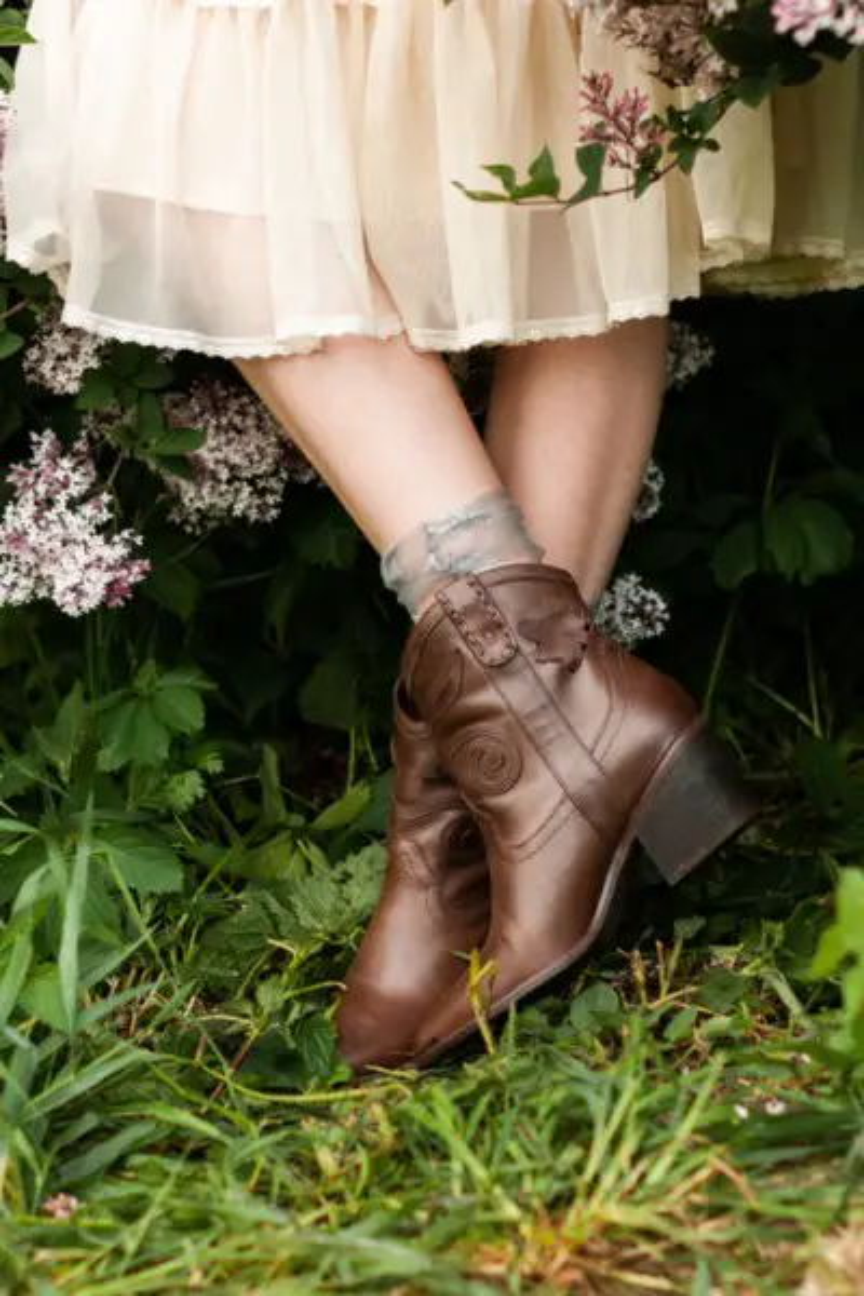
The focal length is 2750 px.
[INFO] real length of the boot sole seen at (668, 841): 23 centimetres
